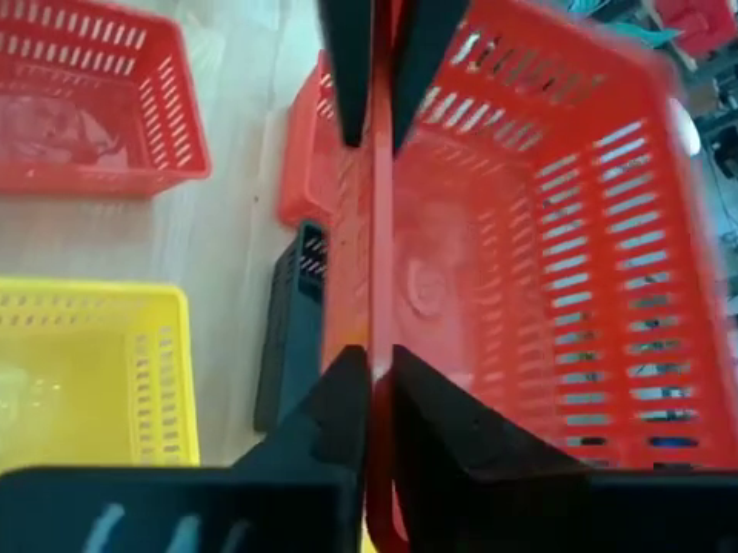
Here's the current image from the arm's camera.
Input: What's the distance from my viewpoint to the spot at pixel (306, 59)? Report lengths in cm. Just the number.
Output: 47.4
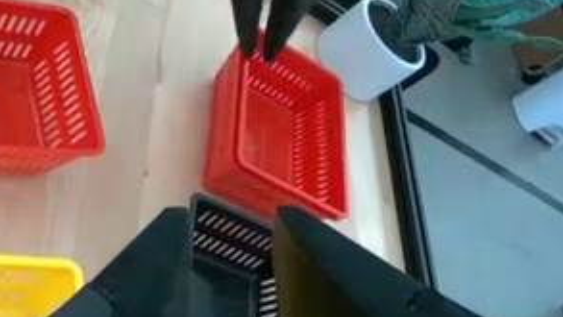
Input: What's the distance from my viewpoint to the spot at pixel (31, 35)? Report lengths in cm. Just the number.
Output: 40.4
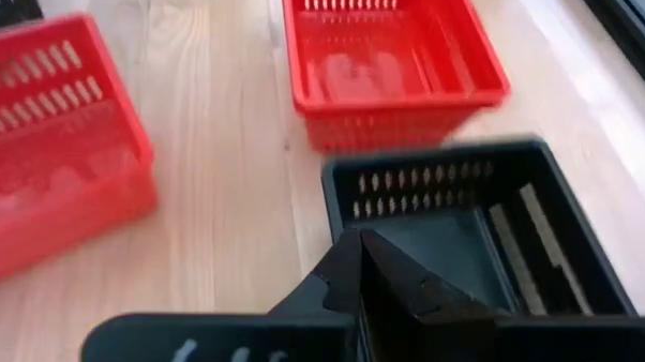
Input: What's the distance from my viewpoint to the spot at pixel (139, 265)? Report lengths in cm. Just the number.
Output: 18.1
